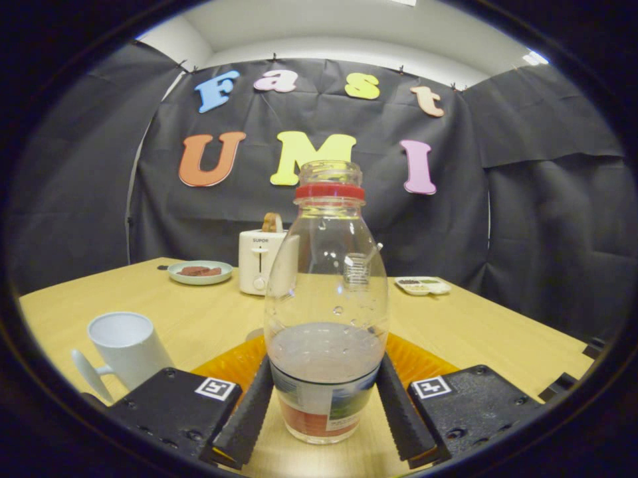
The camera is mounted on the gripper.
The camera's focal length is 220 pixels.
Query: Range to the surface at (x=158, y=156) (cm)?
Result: Looking through the camera, the surface at (x=158, y=156) is about 79.2 cm away.
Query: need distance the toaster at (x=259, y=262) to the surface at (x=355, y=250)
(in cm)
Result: Going straight from the toaster at (x=259, y=262) to the surface at (x=355, y=250) covers 38.2 cm.
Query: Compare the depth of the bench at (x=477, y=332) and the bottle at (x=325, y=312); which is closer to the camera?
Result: Comparing the bench at (x=477, y=332) and the bottle at (x=325, y=312), the smaller distance from the camera belongs to the bottle.
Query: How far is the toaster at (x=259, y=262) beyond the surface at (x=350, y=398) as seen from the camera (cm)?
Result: Taking the surface at (x=350, y=398) as the reference, the toaster at (x=259, y=262) is farther away by 36.1 cm.
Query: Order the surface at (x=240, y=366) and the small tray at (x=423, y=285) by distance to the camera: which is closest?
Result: Of the surface at (x=240, y=366) and the small tray at (x=423, y=285), the lower depth value goes to the surface at (x=240, y=366).
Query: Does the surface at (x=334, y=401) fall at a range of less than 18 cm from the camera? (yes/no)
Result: yes
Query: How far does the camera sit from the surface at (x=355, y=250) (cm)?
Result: Measured from the camera, the surface at (x=355, y=250) is 8.9 cm away.
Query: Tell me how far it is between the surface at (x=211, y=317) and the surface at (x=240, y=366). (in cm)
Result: As the crow flies, the surface at (x=211, y=317) to the surface at (x=240, y=366) is 27.2 cm.
